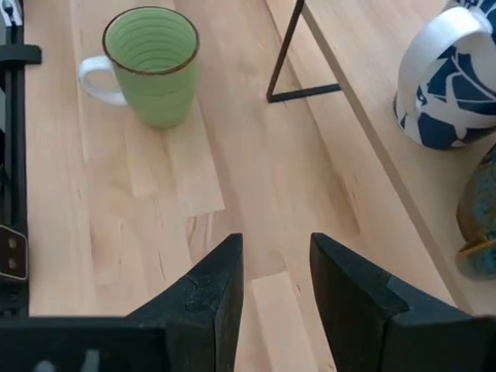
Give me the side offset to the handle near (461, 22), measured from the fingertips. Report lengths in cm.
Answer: 9.8 centimeters to the right or so.
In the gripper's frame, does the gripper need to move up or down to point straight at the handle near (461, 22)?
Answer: In the gripper frame, pointing straight at the handle near (461, 22) requires the gripper to move up.
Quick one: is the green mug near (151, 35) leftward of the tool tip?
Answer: yes
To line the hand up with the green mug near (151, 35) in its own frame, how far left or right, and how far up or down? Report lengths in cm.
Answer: Move 11.0 centimeters to the left and 8.2 centimeters up.
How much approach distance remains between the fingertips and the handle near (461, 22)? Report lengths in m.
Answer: Approximately 0.092 meters.
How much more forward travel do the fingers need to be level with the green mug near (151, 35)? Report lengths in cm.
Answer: That'd be 27.6 centimeters.
